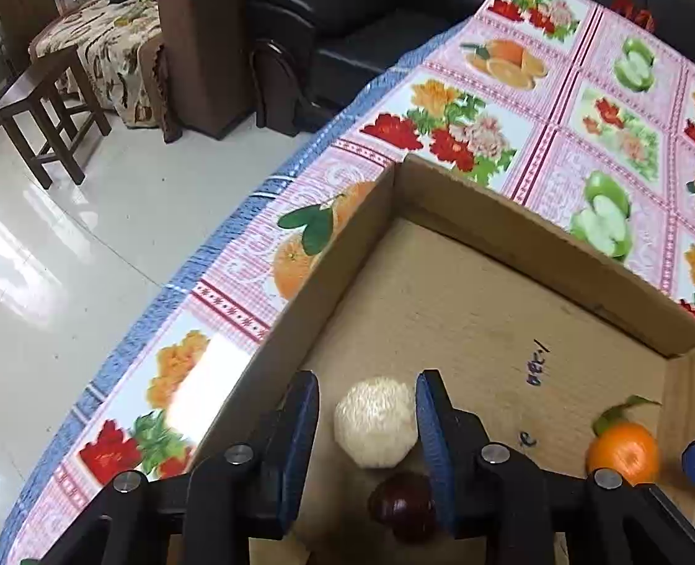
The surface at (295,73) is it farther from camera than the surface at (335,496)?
yes
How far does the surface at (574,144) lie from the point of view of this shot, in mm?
about 238mm
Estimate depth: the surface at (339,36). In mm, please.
about 960mm
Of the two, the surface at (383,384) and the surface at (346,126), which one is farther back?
the surface at (346,126)
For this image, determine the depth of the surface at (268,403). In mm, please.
about 143mm
